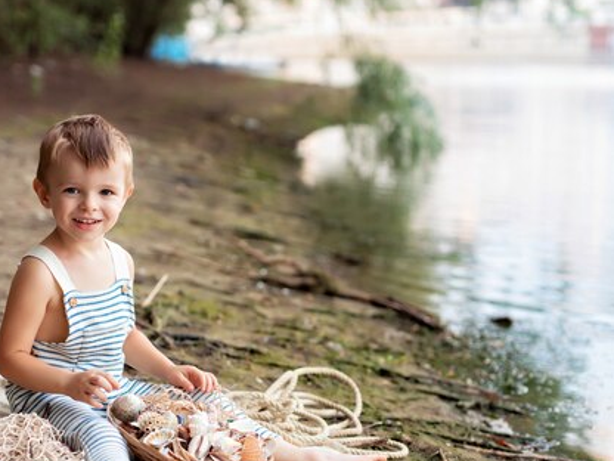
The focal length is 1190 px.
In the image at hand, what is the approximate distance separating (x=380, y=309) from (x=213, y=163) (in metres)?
5.27

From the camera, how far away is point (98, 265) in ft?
11.1

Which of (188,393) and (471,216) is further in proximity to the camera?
(471,216)

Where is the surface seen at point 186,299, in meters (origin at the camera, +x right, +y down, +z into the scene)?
(-0.57, 0.33, 5.66)

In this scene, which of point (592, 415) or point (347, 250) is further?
point (347, 250)

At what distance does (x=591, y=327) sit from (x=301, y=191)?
4.78 meters

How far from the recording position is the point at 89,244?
336 cm

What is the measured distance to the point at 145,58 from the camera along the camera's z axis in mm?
20166

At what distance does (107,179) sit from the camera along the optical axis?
323 centimetres

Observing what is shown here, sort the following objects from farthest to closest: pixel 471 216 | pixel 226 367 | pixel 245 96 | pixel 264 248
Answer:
pixel 245 96, pixel 471 216, pixel 264 248, pixel 226 367

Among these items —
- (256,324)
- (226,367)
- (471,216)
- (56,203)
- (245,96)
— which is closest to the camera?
(56,203)

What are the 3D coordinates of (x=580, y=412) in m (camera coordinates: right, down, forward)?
(1.14, 0.76, 4.98)

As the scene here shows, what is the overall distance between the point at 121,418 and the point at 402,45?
40472 mm

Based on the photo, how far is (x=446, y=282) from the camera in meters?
7.49

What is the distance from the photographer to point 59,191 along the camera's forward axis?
323 centimetres

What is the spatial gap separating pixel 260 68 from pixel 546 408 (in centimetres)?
2152

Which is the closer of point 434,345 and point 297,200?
point 434,345

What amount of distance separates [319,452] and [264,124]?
11.7 meters

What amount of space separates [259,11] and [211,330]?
52.7 ft

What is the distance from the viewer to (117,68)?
17299 mm

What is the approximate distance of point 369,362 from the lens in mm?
5216

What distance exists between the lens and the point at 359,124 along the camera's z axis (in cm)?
1408

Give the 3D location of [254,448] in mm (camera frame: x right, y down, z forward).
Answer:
(-146, 607, 3302)
